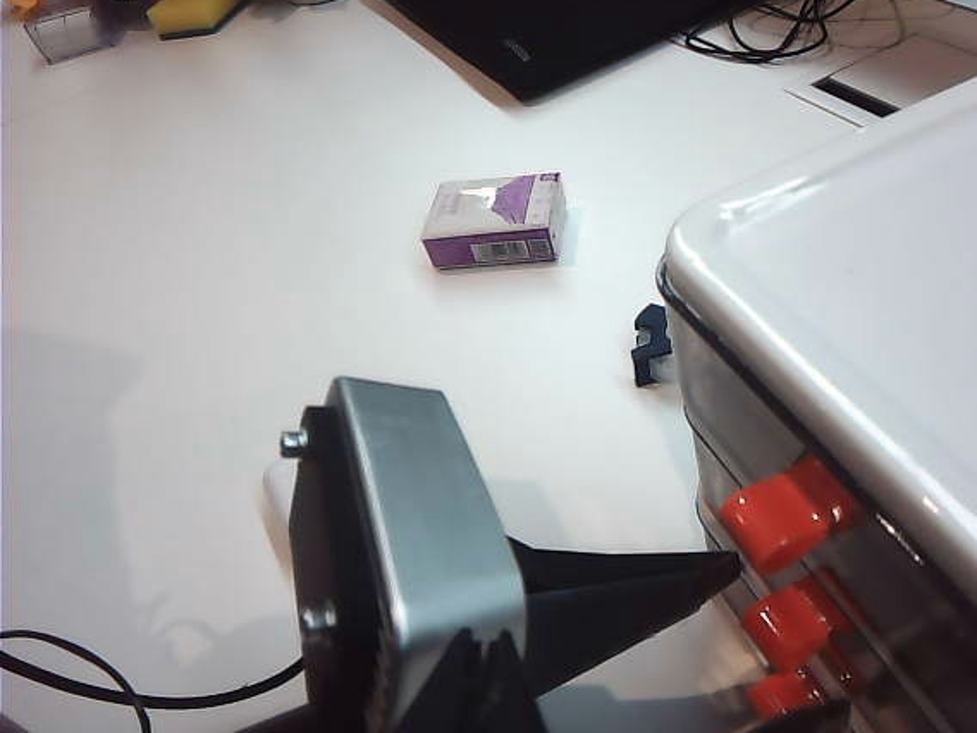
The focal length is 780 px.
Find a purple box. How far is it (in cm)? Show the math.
Position in the image: (496, 226)
Endpoints: (424, 227), (565, 216)
Size in the image = sqrt((565 - 424)^2 + (227 - 216)^2) = 141 px
Physical size: about 8.1 cm
Depth = focal length * physical size / size in the image = 780 * 8.1 / 141 = 44.8 cm
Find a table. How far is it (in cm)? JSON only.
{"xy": [260, 258], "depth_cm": 51.0}
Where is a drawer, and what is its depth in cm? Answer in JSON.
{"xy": [929, 310], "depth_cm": 15.3}
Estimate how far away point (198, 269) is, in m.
0.516
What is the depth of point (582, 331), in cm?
40.3
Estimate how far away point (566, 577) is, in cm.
21.1
